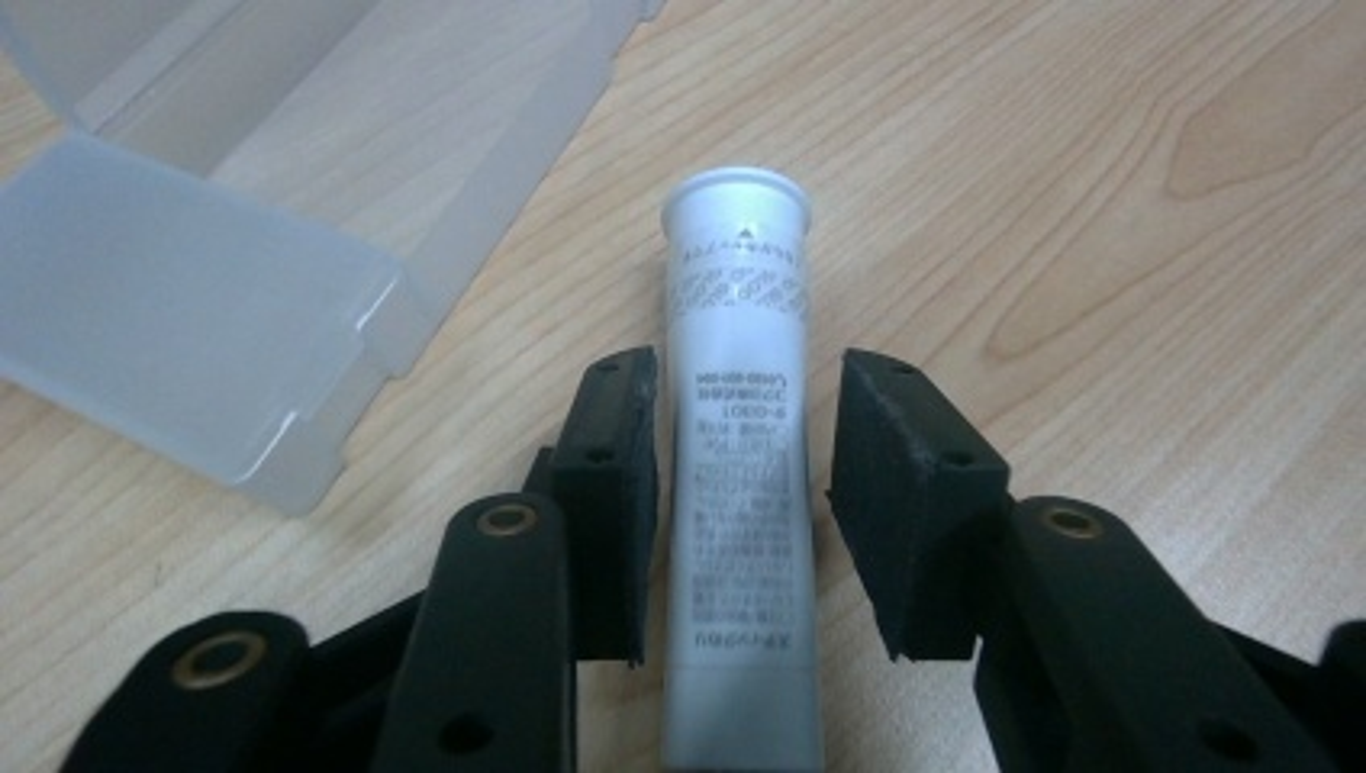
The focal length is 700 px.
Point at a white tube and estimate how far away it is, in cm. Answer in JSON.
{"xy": [739, 484], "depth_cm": 9.1}
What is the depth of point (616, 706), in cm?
10.6
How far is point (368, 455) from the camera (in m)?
0.124
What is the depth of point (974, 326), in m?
0.134
